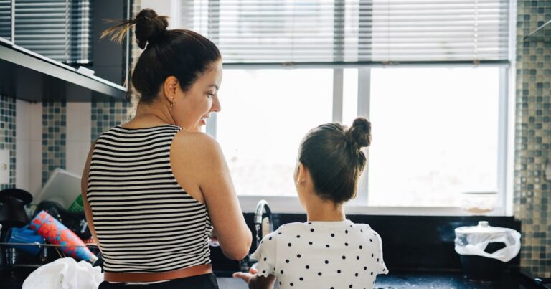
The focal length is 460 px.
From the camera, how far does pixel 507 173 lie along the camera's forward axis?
79.4 inches

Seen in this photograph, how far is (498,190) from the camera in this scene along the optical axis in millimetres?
2045

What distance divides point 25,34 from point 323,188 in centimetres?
147

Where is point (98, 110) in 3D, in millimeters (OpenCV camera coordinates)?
(-799, -152, 2064)

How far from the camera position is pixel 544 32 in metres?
1.84

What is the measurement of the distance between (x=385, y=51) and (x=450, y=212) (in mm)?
769

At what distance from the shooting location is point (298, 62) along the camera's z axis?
2.04 metres

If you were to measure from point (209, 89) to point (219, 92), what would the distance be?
1.28 meters

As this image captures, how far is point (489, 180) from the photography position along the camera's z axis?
2055mm

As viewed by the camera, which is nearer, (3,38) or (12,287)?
(3,38)

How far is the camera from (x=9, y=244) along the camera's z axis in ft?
5.08

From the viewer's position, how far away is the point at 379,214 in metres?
1.93

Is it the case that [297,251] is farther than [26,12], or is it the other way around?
[26,12]

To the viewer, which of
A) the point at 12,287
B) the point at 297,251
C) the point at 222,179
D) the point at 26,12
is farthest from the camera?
the point at 26,12

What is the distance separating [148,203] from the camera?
0.79 metres

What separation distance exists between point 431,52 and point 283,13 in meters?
0.68

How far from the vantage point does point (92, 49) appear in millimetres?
2010

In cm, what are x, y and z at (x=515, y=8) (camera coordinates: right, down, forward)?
(102, -58, 194)

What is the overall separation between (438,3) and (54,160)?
185cm

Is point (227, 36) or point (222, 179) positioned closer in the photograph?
point (222, 179)

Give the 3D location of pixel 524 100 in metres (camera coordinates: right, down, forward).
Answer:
(1.04, -0.19, 1.91)

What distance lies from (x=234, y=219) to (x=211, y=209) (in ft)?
0.16

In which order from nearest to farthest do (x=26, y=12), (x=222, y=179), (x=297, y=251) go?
(x=222, y=179), (x=297, y=251), (x=26, y=12)
